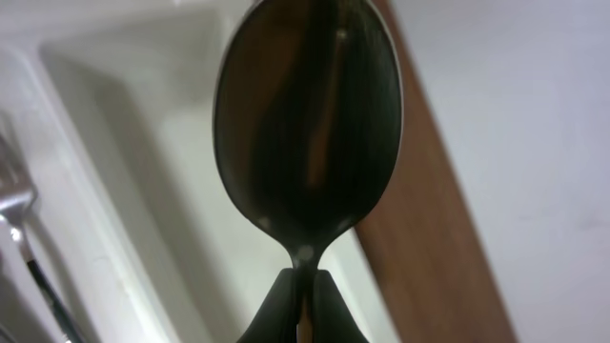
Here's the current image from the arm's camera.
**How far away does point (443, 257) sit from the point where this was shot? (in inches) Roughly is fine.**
12 inches

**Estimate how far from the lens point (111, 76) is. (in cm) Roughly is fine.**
19 centimeters

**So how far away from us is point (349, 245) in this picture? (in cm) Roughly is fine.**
21 centimeters

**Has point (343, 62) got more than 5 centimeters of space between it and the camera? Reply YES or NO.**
YES

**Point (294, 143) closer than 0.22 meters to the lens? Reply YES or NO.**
YES

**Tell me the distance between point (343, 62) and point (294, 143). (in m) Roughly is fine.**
0.03 meters

